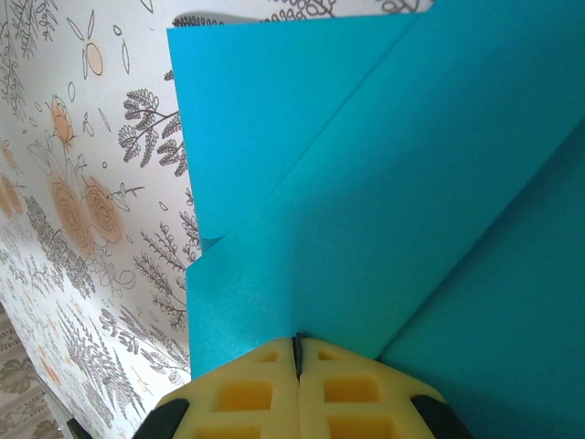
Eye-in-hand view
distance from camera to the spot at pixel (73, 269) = 0.209 m
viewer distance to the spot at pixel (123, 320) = 0.183 m
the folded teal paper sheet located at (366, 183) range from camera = 0.063 m
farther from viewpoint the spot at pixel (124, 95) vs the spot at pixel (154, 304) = the spot at pixel (154, 304)
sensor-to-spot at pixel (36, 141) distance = 0.169 m
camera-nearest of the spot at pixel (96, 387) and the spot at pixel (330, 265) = the spot at pixel (330, 265)
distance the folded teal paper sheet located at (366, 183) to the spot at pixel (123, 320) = 0.167 m
